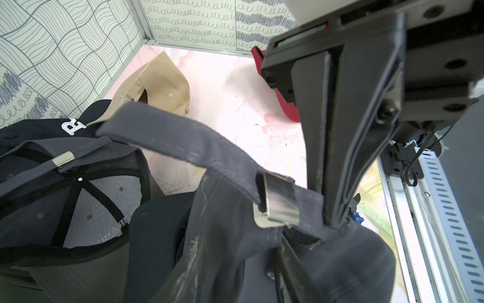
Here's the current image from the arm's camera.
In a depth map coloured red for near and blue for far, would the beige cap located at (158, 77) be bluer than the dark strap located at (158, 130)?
yes
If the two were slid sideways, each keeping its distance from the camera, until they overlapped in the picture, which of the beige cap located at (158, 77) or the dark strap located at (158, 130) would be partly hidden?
the beige cap
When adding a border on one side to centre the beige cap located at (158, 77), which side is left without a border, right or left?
right
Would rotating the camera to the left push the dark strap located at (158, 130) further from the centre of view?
no
